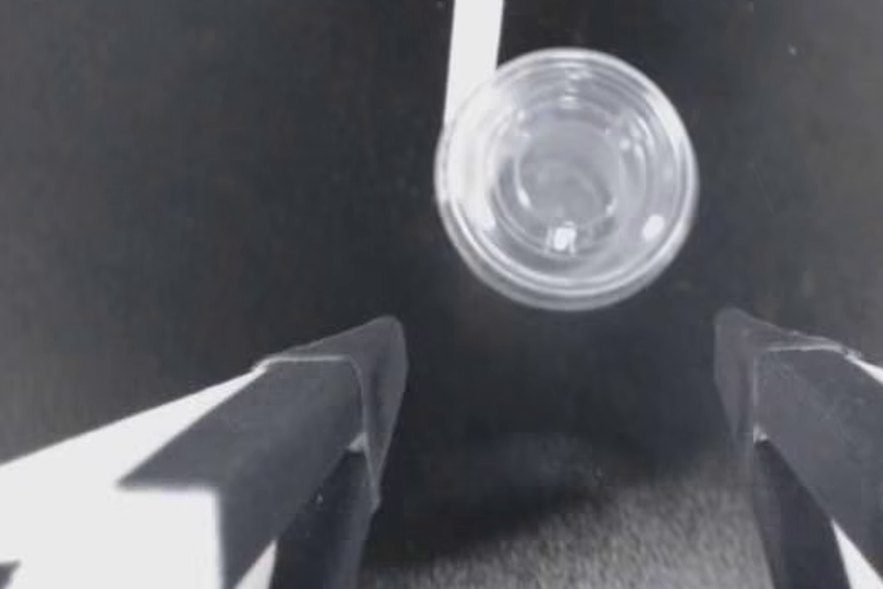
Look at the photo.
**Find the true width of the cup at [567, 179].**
~5.3 cm.

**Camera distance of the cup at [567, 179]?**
~21.3 cm.

